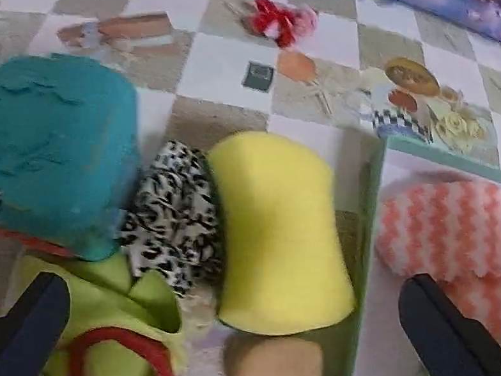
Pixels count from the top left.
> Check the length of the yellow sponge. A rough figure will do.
0.10 meters.
